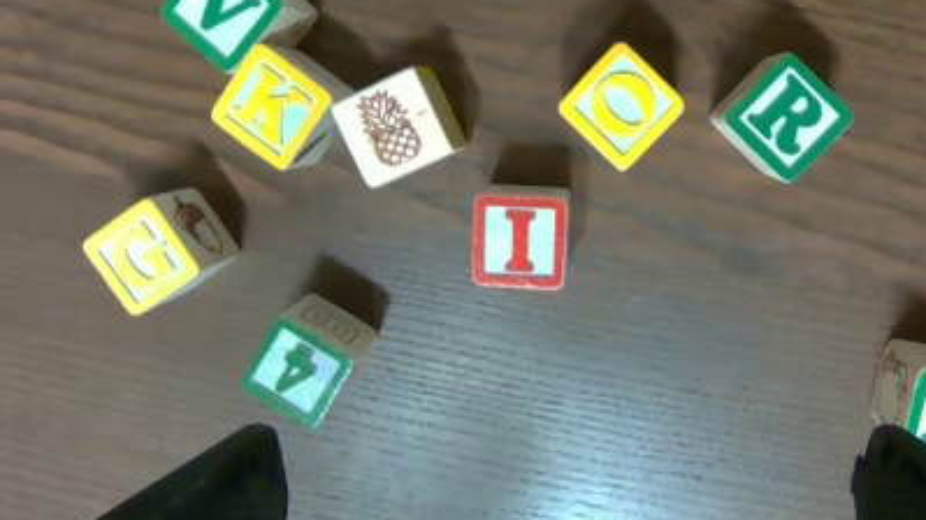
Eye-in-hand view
### If the robot picked up the yellow-faced cube at pixel (x=620, y=107), would it need to carry it left or right to reach the yellow block at pixel (x=142, y=258)?
Left.

### Is the yellow-faced cube at pixel (x=620, y=107) wider than a width of 7 cm?
Nope.

### Toward the yellow block at pixel (x=142, y=258) in the image: is the yellow-faced cube at pixel (x=620, y=107) moved up or down?
Down.

